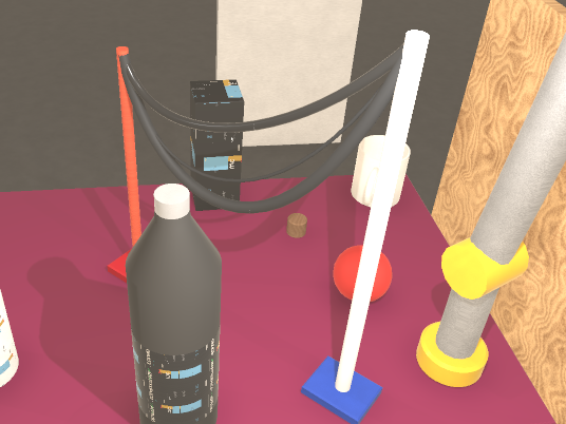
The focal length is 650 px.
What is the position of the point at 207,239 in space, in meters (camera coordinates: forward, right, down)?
(0.581, -0.068, 0.025)

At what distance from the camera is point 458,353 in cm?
78.2

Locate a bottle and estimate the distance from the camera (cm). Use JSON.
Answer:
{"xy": [175, 323], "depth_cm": 57.7}

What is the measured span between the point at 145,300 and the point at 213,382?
0.496ft

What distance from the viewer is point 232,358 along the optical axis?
2.633 ft

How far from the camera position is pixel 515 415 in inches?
30.41

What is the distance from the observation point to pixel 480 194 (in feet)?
3.501

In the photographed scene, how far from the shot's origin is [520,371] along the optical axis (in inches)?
32.46

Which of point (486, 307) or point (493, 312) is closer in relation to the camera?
point (486, 307)

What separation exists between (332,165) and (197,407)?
11.28 inches

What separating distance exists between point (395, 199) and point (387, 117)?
5.959ft

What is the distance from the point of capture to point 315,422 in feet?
2.428

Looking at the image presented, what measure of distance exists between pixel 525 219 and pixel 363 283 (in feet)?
0.558

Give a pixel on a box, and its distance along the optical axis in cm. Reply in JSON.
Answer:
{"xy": [217, 146], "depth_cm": 96.2}

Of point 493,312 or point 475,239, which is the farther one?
point 493,312

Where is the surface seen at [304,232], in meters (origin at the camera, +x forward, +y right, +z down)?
(0.996, 0.033, 0.031)

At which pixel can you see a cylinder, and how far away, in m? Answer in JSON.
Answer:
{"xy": [297, 225], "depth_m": 0.979}

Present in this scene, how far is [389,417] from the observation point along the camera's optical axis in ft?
2.475

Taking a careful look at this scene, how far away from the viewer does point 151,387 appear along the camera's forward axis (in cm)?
64.1
